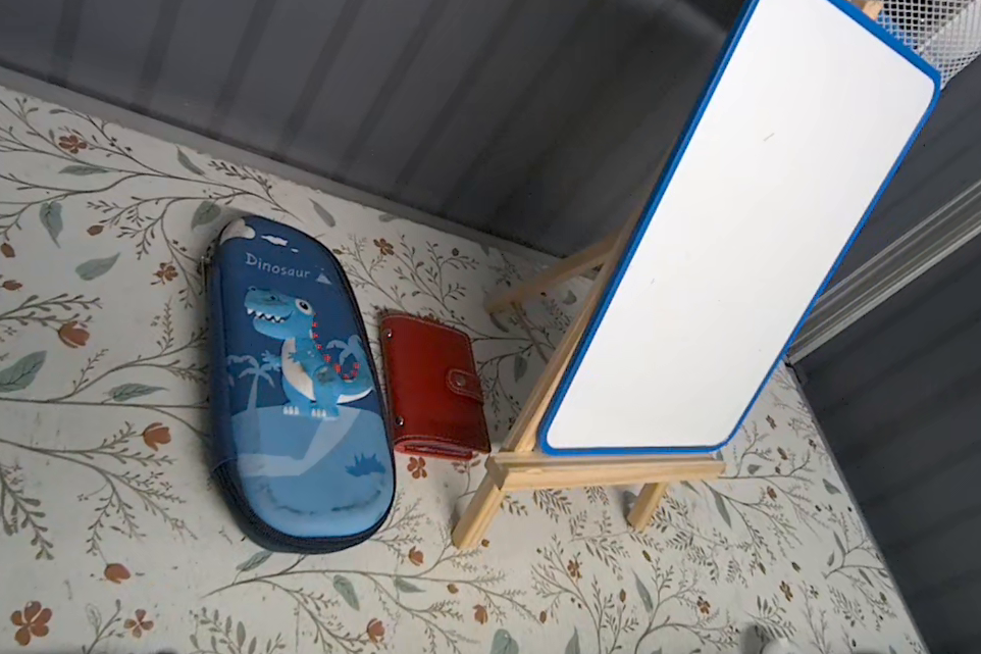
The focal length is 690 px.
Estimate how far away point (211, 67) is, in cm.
53.0
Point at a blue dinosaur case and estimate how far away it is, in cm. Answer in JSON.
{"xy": [300, 441], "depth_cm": 40.6}
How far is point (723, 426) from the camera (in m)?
0.54
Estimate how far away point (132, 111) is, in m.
0.51
